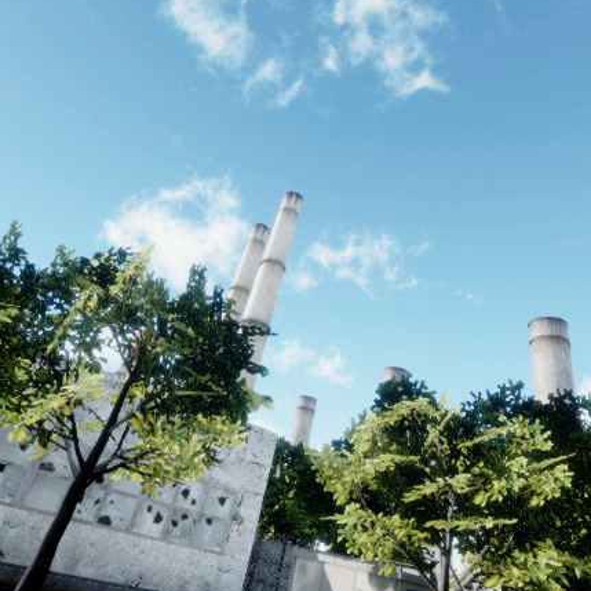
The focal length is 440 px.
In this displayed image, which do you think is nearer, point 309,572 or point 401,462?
point 401,462

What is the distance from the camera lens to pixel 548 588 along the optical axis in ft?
27.5

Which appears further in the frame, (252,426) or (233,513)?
(252,426)

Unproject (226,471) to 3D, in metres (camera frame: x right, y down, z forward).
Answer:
(-2.98, 7.76, 19.67)

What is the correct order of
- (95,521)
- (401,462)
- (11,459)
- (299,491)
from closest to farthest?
(401,462) → (95,521) → (299,491) → (11,459)

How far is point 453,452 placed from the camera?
9240 mm

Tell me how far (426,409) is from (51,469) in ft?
129

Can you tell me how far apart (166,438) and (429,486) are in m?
6.68

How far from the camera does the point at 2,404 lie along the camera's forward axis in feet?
44.7

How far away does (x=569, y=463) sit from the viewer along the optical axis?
10.7 meters

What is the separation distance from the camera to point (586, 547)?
8.91 metres

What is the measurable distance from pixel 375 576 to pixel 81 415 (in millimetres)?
12056

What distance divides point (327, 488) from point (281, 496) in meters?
20.9

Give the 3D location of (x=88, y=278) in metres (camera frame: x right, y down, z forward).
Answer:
(-6.24, -0.47, 13.52)

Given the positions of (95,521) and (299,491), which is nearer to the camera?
(95,521)

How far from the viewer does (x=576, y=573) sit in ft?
48.1

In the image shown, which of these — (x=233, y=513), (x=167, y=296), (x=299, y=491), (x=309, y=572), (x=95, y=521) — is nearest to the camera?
(x=167, y=296)

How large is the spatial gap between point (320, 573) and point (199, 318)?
31.0ft

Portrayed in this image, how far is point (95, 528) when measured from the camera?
1657 cm

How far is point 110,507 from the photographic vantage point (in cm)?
2632

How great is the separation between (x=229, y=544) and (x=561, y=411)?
13.9 m

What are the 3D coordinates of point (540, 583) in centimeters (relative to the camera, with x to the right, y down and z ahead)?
(469, 551, 848)

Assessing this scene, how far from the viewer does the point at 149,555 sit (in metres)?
17.2
